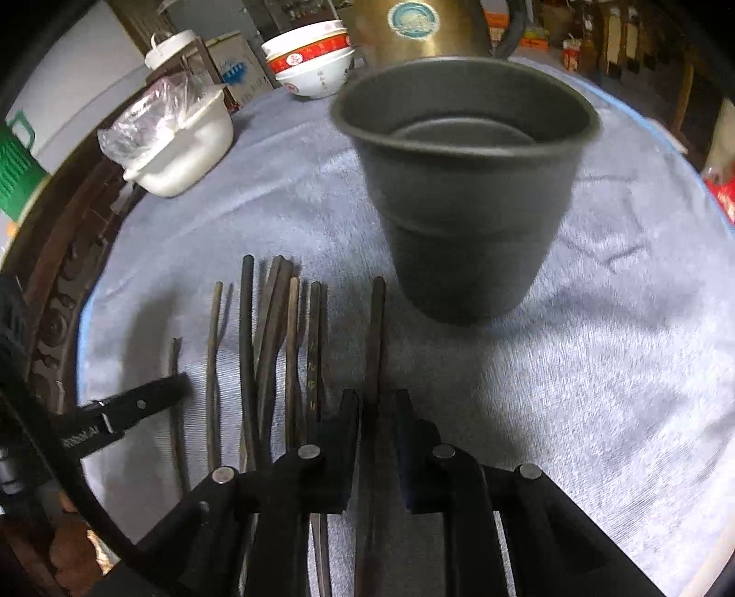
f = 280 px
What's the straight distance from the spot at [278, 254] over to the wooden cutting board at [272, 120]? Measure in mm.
Not in this picture.
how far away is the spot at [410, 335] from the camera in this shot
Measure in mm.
140
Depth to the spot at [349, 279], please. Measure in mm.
161
